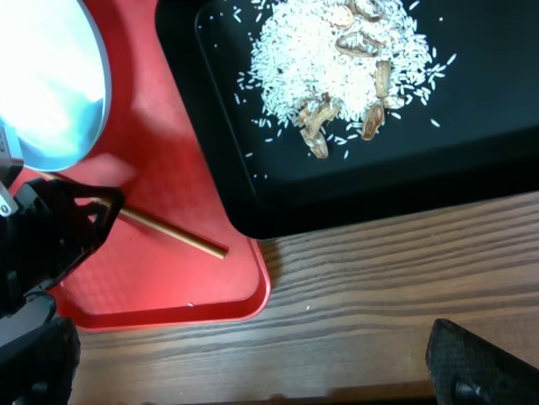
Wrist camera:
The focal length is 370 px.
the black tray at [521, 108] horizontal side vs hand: Right
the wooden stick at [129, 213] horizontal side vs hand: Left
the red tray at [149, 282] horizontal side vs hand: Left
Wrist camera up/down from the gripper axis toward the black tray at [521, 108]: Up
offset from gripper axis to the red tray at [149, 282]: Left: 11.3 cm, down: 17.2 cm
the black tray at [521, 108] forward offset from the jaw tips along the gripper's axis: 16.1 cm
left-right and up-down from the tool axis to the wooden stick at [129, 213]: Left: 12.4 cm, down: 9.0 cm
